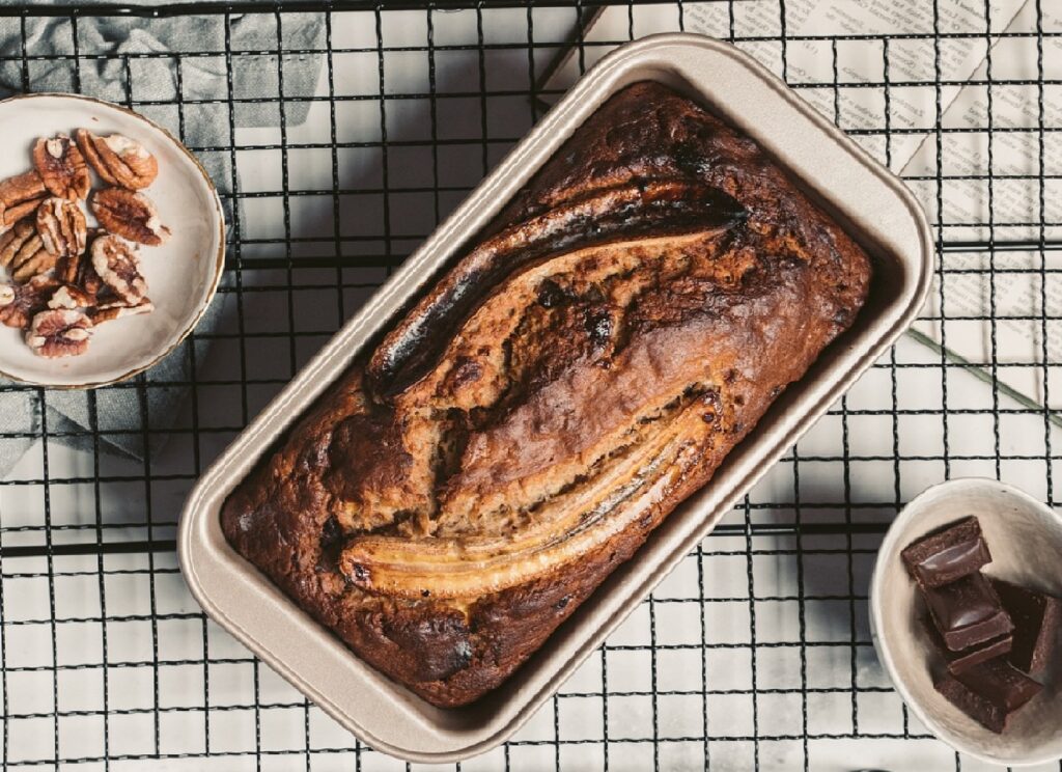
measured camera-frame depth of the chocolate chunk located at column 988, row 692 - 53.2 cm
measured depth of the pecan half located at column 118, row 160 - 53.3 cm
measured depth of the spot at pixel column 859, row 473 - 58.0 cm
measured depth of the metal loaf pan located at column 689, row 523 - 49.2 cm
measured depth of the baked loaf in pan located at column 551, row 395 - 46.9 cm
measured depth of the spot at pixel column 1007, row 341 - 57.9 cm
